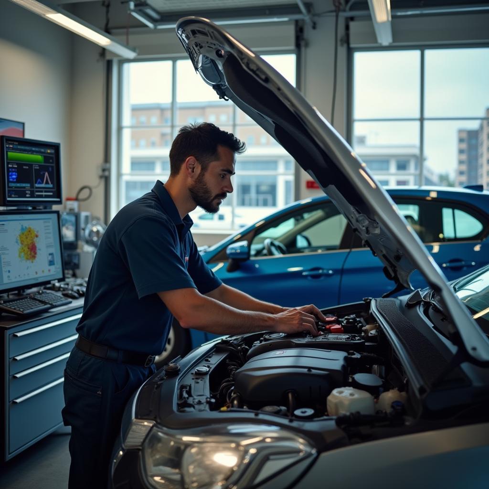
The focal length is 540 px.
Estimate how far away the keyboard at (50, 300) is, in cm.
308.2
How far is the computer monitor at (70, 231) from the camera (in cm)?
559.4
